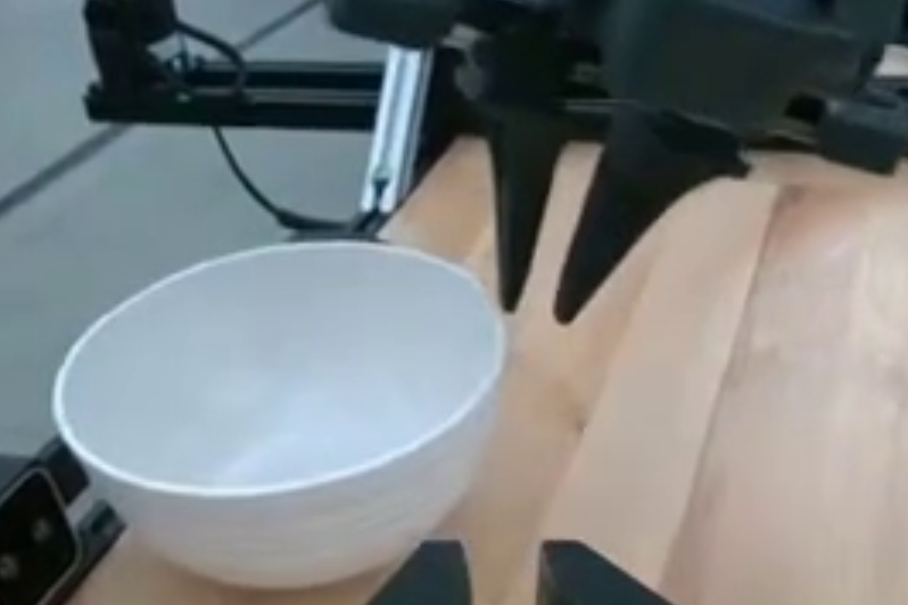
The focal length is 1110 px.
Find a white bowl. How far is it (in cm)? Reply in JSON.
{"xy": [278, 387], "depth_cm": 41.4}
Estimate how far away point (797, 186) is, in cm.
58.1
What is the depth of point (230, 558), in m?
0.338
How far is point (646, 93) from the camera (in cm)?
28.1
